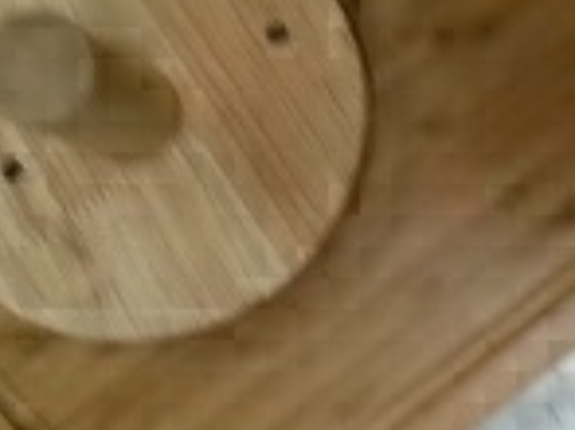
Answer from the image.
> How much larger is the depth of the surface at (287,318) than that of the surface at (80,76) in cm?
7.4
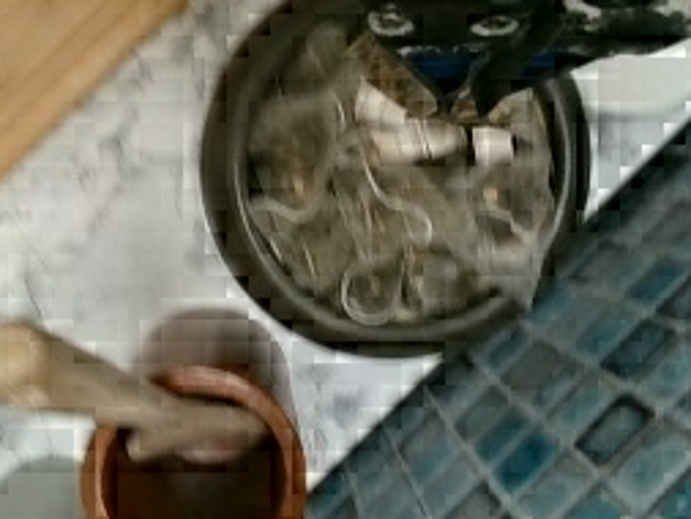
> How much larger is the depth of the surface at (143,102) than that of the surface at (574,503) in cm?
13.3
